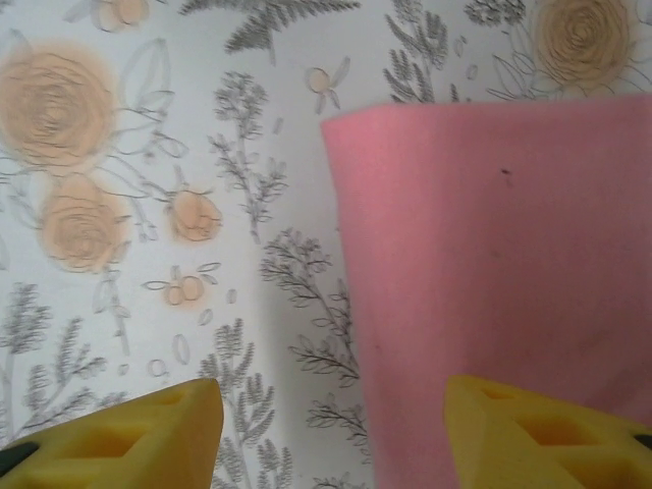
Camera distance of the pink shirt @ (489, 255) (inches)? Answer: 5.3 inches
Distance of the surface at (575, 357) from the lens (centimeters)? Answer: 14.3 centimeters
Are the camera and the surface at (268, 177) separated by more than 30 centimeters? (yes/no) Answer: no
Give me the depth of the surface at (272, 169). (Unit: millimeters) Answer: 142 millimeters
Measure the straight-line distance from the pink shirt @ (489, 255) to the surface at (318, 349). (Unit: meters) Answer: 0.071 meters
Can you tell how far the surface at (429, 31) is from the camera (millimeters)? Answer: 144 millimeters
